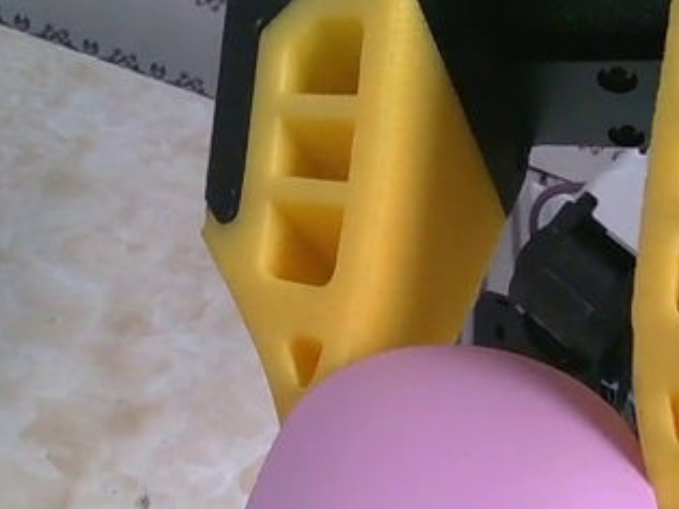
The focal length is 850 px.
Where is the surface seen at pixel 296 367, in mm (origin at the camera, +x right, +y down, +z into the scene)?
(-5, 14, 104)

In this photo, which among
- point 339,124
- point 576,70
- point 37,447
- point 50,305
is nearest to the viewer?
point 339,124

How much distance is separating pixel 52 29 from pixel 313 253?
2.420ft

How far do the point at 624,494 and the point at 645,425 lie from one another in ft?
0.03

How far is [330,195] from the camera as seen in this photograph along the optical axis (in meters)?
0.11

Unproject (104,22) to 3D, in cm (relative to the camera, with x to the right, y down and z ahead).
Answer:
(-19.9, -19.7, 77.5)

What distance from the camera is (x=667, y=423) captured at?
83 millimetres

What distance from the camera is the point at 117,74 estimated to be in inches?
27.69

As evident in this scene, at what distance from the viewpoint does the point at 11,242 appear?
1.721ft

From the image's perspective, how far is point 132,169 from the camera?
61.4 centimetres

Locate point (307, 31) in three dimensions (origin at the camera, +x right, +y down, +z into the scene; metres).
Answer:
(-0.004, -0.028, 0.113)

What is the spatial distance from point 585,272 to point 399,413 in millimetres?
375

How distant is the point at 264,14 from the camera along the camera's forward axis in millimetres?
116

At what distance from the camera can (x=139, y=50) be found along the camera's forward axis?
784mm

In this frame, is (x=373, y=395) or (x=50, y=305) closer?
(x=373, y=395)

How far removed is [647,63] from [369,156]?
0.190ft

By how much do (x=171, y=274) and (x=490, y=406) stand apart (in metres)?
0.47

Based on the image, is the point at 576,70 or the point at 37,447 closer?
the point at 576,70

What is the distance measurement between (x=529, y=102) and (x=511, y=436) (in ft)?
0.28

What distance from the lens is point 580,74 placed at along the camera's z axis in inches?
5.58

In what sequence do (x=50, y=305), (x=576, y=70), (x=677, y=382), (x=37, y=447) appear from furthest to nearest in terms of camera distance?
(x=50, y=305)
(x=37, y=447)
(x=576, y=70)
(x=677, y=382)

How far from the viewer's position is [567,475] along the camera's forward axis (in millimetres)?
76

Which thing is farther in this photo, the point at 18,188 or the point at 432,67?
the point at 18,188
